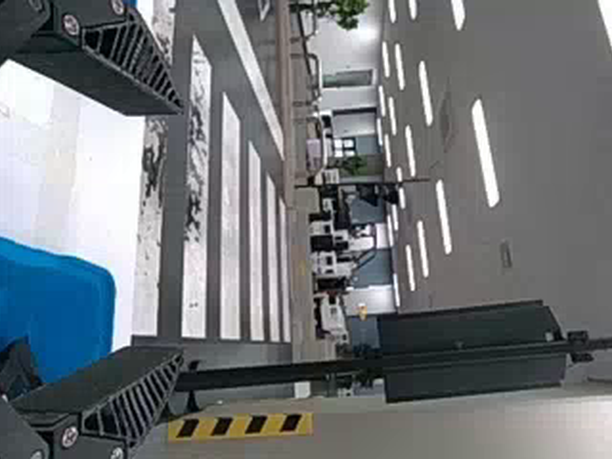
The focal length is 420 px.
What's the distance to point (18, 111) from the camera position? Round it.
Answer: 0.5 metres
Of point (454, 253) and point (169, 259), which has the smaller depth?
Answer: point (169, 259)
quick q: point (488, 144) under 10 metres from the cam?
Answer: yes
